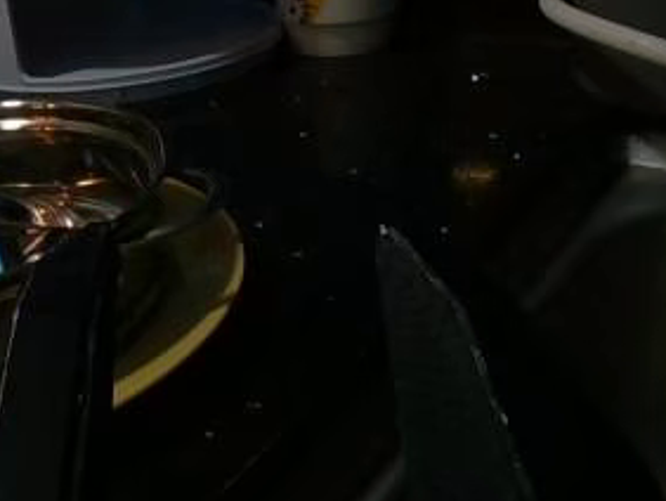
Measured from the camera, the surface at (x=598, y=301) is 46cm away.
In this image, the depth of the surface at (x=64, y=270) is roughly 10cm.
The front-to-back separation from the surface at (x=79, y=185) back to the surface at (x=171, y=57) is 24cm.
Depth-wise, of the surface at (x=53, y=107) and the surface at (x=447, y=72), the nearer is the surface at (x=53, y=107).
The camera is separated from the surface at (x=407, y=272) by 10cm.
